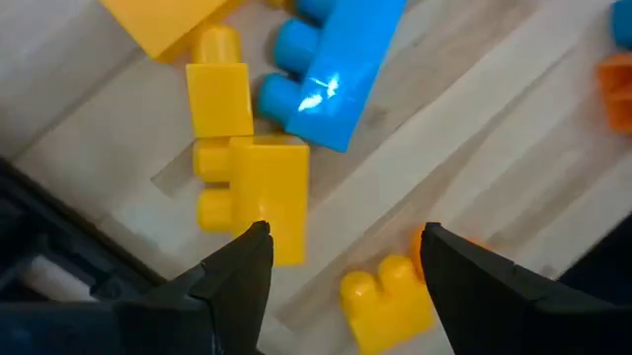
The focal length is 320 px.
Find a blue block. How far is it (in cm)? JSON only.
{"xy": [332, 53], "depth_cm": 17.4}
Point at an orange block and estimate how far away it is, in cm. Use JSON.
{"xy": [615, 67], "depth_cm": 25.0}
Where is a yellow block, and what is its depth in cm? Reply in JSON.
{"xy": [264, 161], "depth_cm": 15.2}
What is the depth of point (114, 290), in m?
0.19
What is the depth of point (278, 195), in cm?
15.7
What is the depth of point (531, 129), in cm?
25.8
